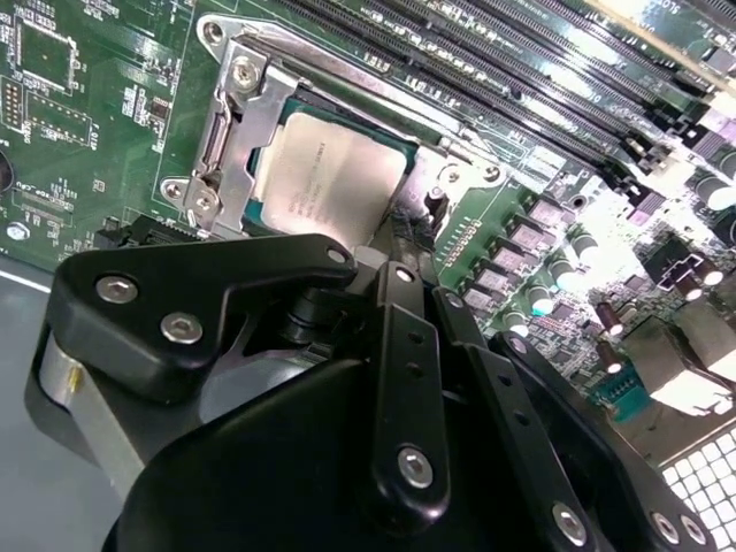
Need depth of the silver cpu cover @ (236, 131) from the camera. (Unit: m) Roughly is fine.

Its depth is about 0.14 meters.

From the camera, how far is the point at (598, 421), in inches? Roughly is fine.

4 inches from the camera.

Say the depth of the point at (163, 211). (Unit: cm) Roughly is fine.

That's 17 centimeters.

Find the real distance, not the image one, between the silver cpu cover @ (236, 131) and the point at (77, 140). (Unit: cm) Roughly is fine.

Close to 6 centimeters.

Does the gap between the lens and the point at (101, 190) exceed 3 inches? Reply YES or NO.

YES

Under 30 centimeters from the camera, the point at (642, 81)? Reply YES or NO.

YES

